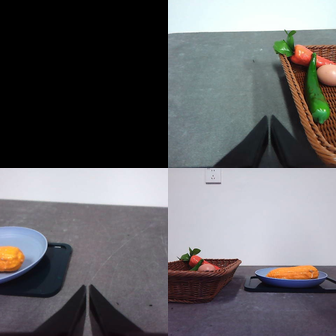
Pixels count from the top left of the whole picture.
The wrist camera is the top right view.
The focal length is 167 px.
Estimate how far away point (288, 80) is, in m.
0.281
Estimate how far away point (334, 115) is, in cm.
28.5
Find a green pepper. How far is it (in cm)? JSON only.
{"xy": [315, 98], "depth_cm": 27.0}
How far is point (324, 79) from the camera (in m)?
0.338
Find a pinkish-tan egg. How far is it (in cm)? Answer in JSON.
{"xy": [331, 75], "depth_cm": 33.2}
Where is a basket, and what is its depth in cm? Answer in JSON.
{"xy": [296, 90], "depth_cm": 25.5}
